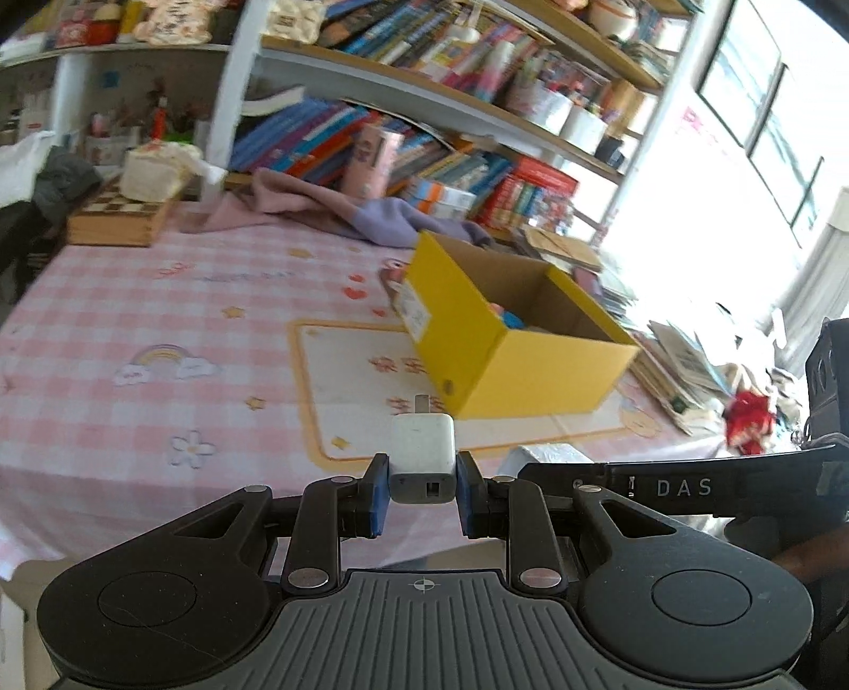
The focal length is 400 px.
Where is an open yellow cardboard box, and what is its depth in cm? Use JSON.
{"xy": [531, 372], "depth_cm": 39.5}
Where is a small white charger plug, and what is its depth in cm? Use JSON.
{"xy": [423, 457], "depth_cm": 12.5}
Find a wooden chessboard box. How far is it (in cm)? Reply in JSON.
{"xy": [120, 215], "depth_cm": 39.7}
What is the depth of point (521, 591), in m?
0.06
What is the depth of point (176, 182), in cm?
44.7
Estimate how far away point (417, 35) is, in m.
0.60
